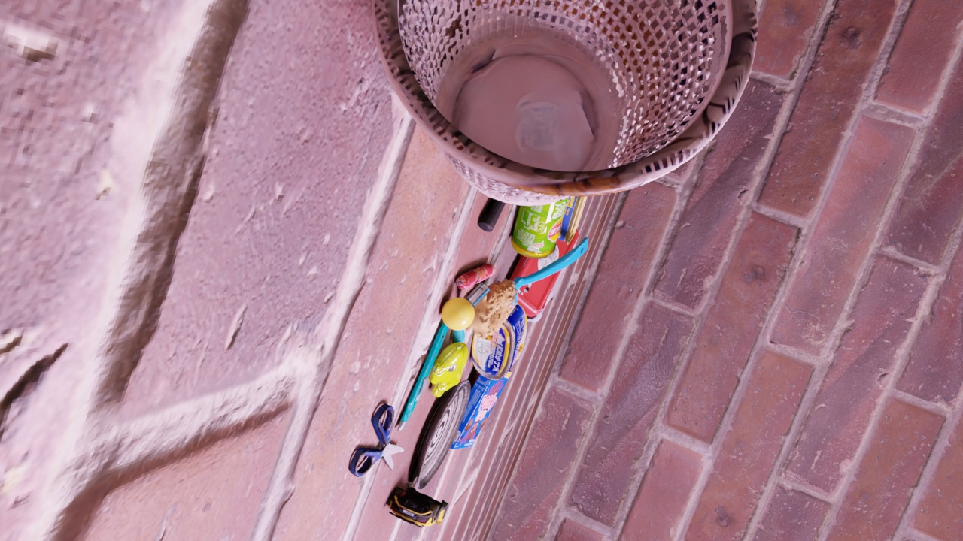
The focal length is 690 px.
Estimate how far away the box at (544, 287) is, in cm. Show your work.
Edges: (577, 230), (526, 313)
Physical size ≈ 17.6 cm
Size in pixels = sqrt((577 - 526)^2 + (313 - 230)^2) = 97 px
Depth = focal length * physical size / size in pixels = 690 * 17.6 / 97 = 125.2 cm
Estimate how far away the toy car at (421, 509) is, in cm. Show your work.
Edges: (389, 495), (443, 519)
Physical size ≈ 8.7 cm
Size in pixels = sqrt((443 - 389)^2 + (519 - 495)^2) = 59 px
Depth = focal length * physical size / size in pixels = 690 * 8.7 / 59 = 101.7 cm
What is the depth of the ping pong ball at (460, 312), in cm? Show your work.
Edges: (440, 313), (475, 313)
Physical size ≈ 4.2 cm
Size in pixels = 475 - 440 = 35 px
Depth = focal length * physical size / size in pixels = 690 * 4.2 / 35 = 82.8 cm
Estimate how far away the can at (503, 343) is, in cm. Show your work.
Edges: (517, 304), (483, 377)
Physical size ≈ 12.8 cm
Size in pixels = sqrt((517 - 483)^2 + (377 - 304)^2) = 81 px
Depth = focal length * physical size / size in pixels = 690 * 12.8 / 81 = 109.0 cm
